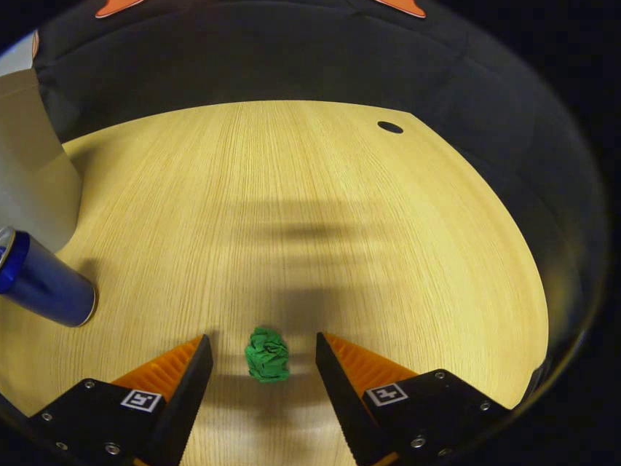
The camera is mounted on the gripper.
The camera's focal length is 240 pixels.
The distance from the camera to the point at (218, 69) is 391 mm.
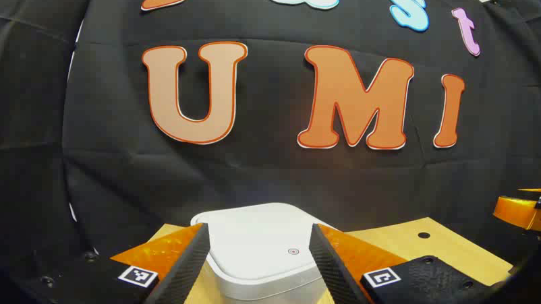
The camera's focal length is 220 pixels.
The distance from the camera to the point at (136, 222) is 716 mm.
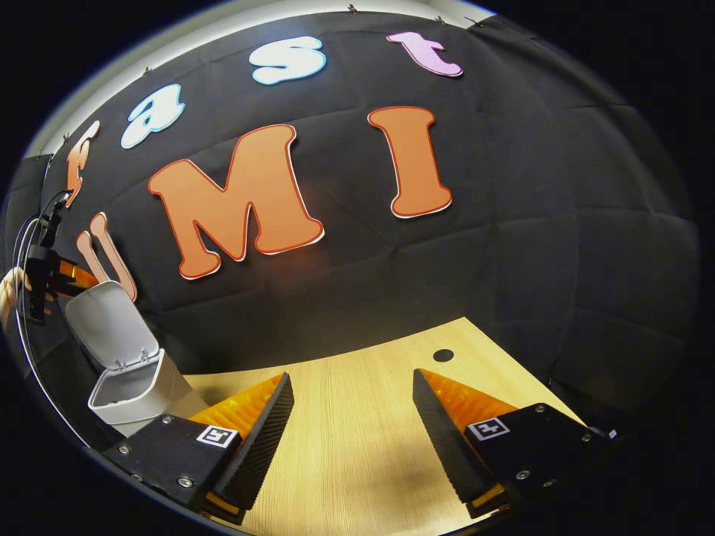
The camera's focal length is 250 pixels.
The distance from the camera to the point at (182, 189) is 406 mm.
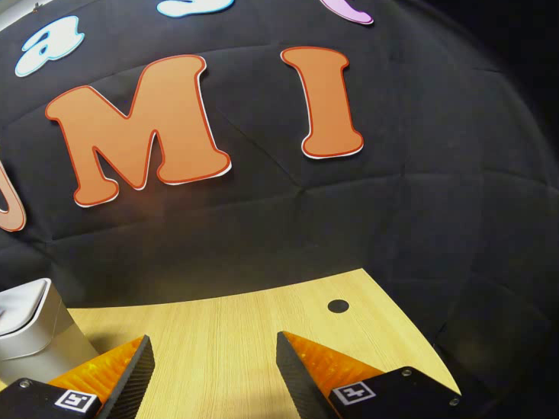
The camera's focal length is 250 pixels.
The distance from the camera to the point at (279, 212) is 572 mm.
